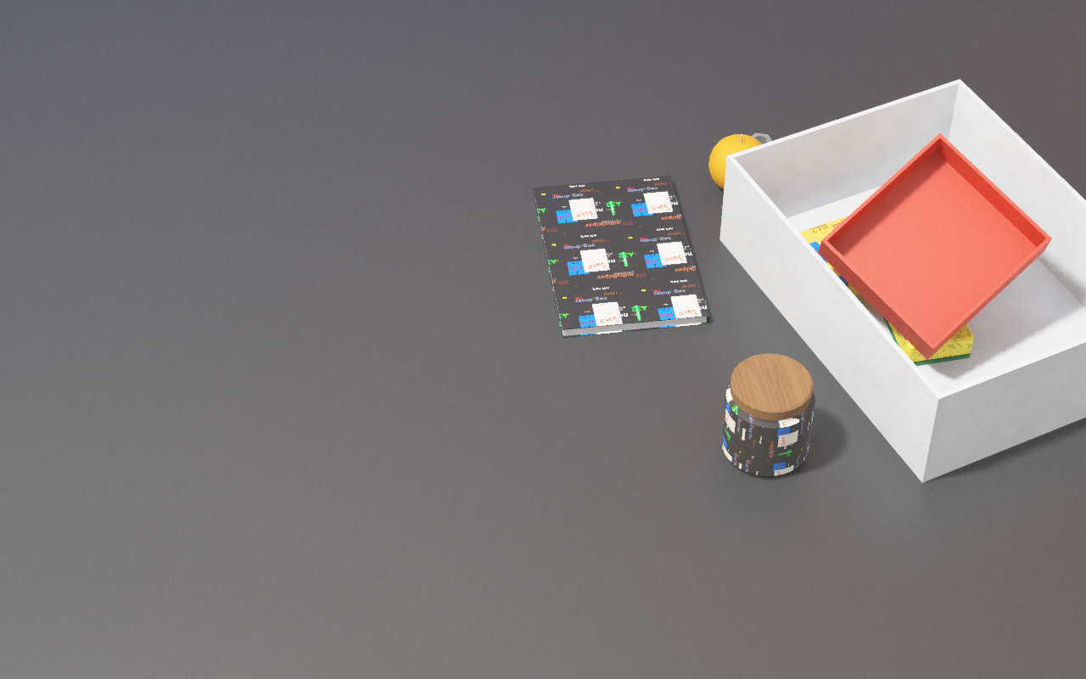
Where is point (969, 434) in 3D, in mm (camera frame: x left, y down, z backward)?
(-418, 93, -2057)

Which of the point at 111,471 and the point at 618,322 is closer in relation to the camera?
the point at 111,471

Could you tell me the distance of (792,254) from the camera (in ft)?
7.141

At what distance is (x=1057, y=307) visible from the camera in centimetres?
224.8

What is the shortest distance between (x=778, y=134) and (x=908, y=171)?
0.292m

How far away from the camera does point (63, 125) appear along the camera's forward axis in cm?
246.9

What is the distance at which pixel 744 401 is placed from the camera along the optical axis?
2023 millimetres

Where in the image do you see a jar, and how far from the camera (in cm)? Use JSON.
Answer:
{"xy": [768, 415], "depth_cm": 201.7}

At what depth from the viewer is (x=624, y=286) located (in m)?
2.256

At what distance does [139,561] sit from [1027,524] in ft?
2.811

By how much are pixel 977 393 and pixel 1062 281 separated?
316 millimetres

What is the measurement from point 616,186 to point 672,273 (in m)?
0.155

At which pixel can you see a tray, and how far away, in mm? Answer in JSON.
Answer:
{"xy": [933, 245], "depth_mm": 2190}

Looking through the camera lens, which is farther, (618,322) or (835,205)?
(835,205)

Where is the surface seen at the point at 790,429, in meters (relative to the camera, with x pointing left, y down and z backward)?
(-0.239, 0.087, -2.030)

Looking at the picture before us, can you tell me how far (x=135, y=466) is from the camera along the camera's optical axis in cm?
208.8

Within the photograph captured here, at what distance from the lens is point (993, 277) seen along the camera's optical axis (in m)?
2.178

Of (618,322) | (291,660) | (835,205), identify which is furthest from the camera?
(835,205)

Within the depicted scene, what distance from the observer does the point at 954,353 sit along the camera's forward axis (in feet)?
7.162
